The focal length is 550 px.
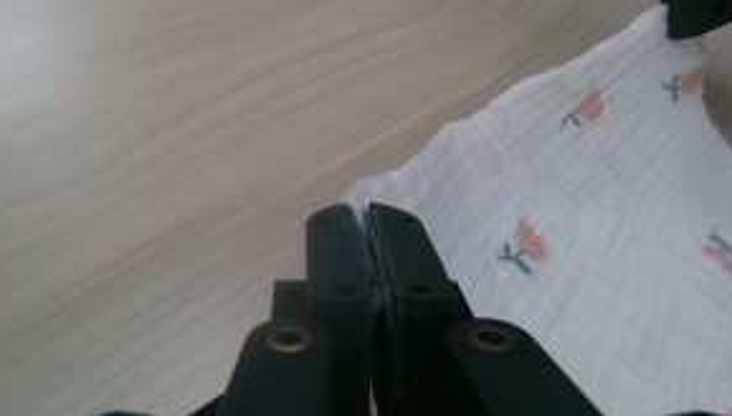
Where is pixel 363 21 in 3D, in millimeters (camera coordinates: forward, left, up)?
(303, 2, 101)

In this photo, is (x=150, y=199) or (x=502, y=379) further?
(x=150, y=199)

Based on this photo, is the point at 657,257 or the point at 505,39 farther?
the point at 505,39

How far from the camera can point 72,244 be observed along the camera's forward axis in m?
0.164

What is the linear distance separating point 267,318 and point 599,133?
191 millimetres

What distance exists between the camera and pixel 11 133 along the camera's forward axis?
18.2cm

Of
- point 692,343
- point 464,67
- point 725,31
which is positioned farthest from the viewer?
point 725,31

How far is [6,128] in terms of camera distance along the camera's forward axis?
0.597 ft

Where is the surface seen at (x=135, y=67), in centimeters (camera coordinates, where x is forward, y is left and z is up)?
(22.2, 9.7, 5.9)

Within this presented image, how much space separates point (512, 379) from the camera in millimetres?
65

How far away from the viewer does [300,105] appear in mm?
241

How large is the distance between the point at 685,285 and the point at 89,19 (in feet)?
0.914

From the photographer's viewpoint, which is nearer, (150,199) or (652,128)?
(150,199)

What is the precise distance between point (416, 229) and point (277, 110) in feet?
0.492

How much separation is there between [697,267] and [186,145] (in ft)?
0.728

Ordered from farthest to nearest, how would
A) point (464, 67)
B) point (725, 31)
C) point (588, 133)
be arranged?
point (725, 31), point (464, 67), point (588, 133)

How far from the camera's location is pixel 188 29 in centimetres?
25.0

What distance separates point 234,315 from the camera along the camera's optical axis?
0.168 metres

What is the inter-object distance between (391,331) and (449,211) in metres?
0.128

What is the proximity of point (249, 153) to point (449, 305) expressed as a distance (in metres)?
0.150

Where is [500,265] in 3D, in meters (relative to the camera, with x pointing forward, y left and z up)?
(0.212, -0.049, -0.021)

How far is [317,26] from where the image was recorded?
285mm

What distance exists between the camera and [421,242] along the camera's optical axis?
0.094 metres
